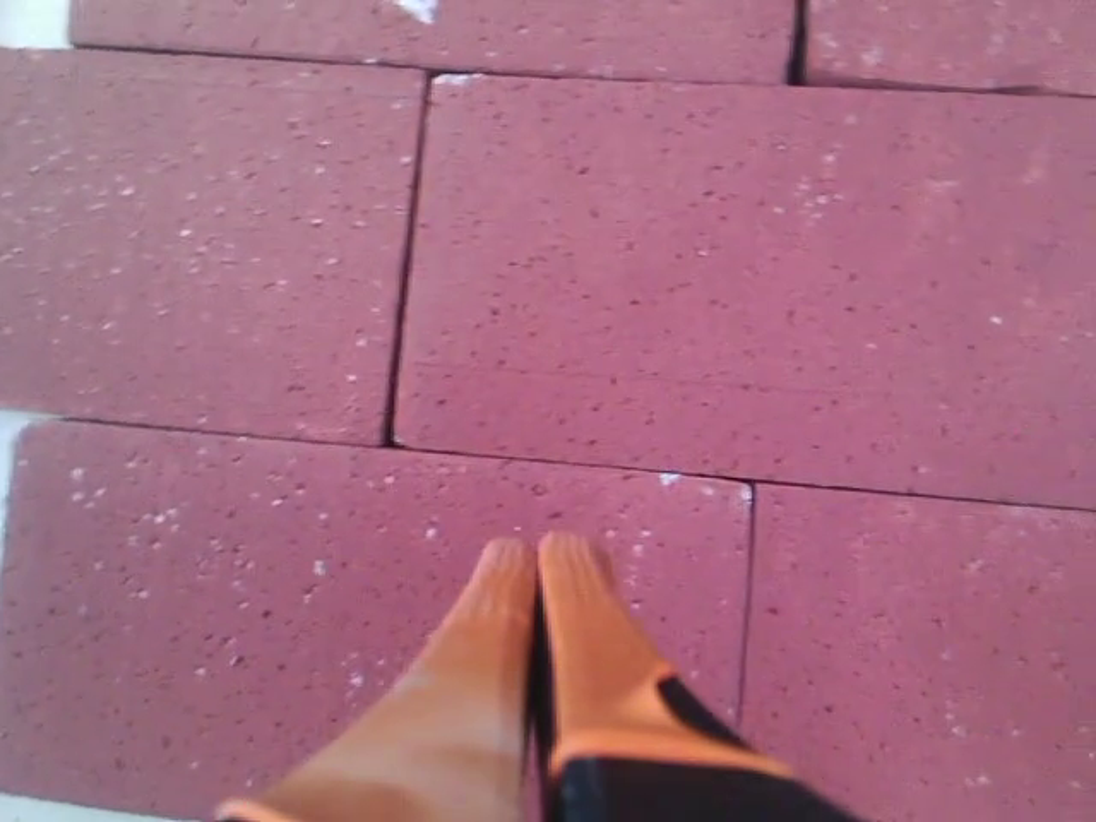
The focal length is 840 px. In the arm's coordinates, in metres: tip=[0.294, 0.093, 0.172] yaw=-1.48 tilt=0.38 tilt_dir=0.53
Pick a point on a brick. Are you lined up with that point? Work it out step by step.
Brick: at (687, 278)
Spot straight below the gripper: (608, 477)
Gap right in the picture ≈ 0.023 m
Gap up in the picture ≈ 0.060 m
Picture right, in the arm's axes = (cos(yaw), sin(yaw)) = (cos(-1.48), sin(-1.48)) = (0.091, -0.996)
Picture up, in the arm's axes = (-sin(yaw), cos(yaw)) = (0.996, 0.091)
Move = gap right × picture right + gap up × picture up = 0.023 × (0.091, -0.996) + 0.060 × (0.996, 0.091) = (0.062, -0.017) m
New position = tip + move = (0.294, 0.093) + (0.062, -0.017) = (0.356, 0.076) m
Length of the move = √(0.062² + (-0.017)²) = 0.064 m
Lined up (within 0.02 m)? 0.064 ≥ 0.02, so no
